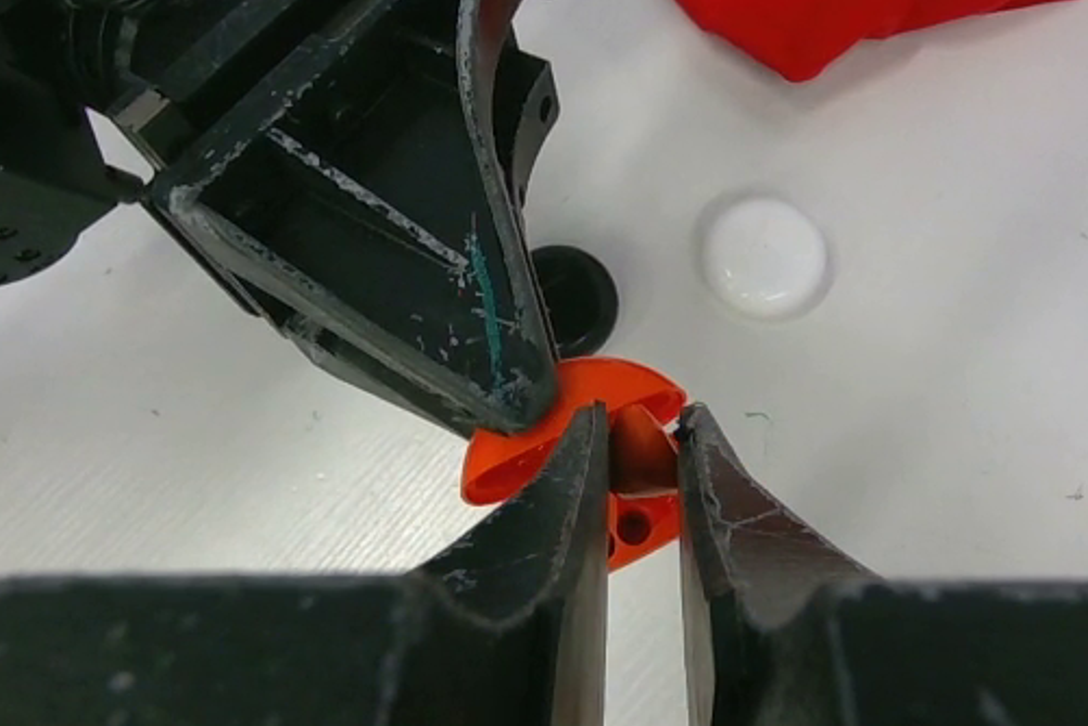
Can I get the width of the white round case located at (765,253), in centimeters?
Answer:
5.0 centimeters
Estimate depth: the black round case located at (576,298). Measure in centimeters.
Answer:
33.5 centimeters
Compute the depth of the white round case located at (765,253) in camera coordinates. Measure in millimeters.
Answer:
340 millimeters
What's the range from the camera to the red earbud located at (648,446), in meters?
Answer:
0.146 meters
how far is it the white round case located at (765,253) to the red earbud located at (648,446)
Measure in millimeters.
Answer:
205 millimeters
